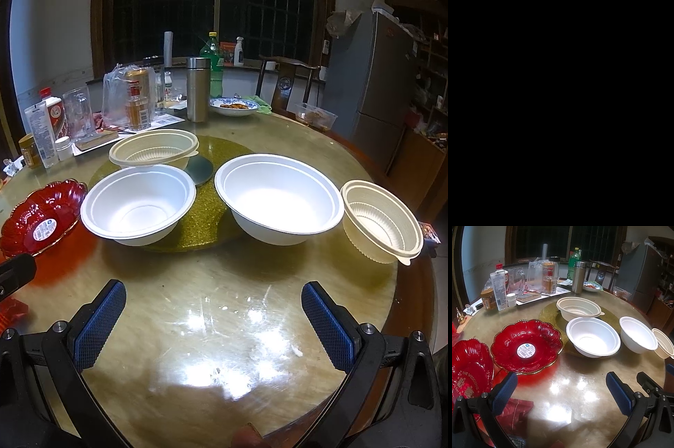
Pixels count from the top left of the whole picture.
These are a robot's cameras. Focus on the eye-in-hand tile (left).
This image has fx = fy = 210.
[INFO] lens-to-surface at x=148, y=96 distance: 18.0 in.
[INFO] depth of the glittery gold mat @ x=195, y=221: 10.8 in.
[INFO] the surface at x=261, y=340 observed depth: 7.5 in.
